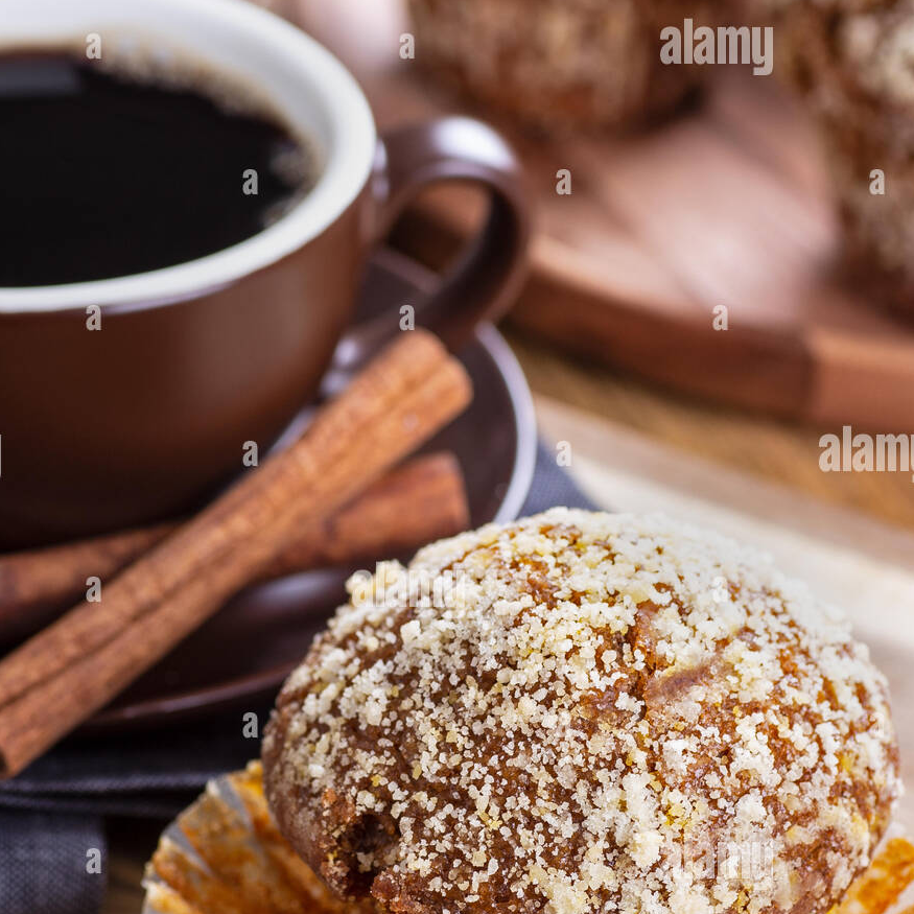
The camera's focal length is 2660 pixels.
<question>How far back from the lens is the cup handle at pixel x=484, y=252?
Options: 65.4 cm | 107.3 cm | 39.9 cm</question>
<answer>39.9 cm</answer>
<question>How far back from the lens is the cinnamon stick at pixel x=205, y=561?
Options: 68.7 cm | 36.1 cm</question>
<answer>36.1 cm</answer>
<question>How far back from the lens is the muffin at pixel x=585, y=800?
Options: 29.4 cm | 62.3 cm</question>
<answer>29.4 cm</answer>
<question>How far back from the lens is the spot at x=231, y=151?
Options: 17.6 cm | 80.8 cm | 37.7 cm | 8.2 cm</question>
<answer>37.7 cm</answer>
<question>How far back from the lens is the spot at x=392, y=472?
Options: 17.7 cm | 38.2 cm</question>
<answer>38.2 cm</answer>
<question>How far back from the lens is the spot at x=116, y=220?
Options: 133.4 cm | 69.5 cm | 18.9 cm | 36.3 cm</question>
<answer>36.3 cm</answer>
